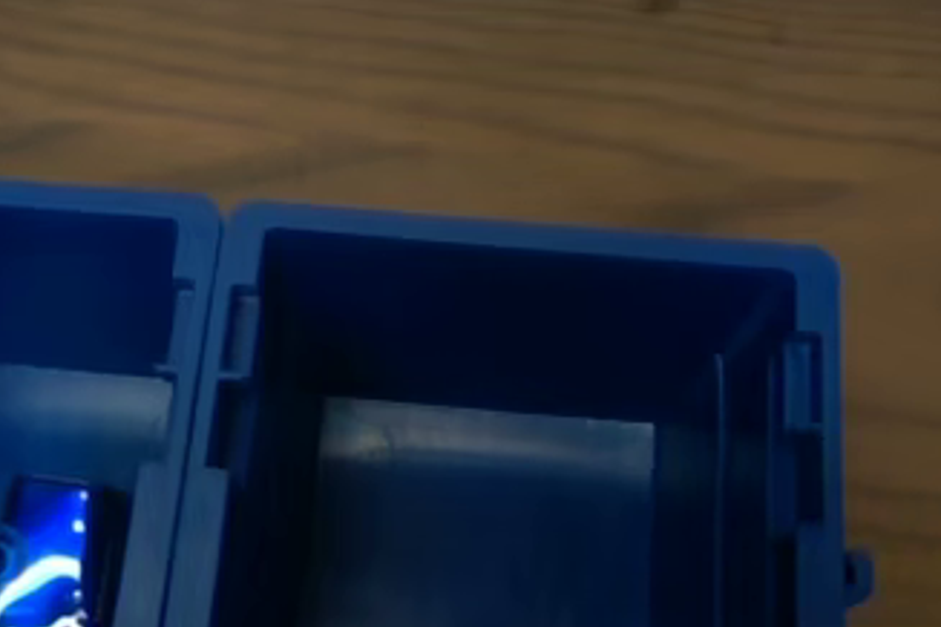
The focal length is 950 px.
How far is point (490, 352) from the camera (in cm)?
19.3
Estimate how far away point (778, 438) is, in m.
0.150
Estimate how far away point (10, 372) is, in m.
0.226
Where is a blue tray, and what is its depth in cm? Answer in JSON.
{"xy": [513, 487], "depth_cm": 22.1}
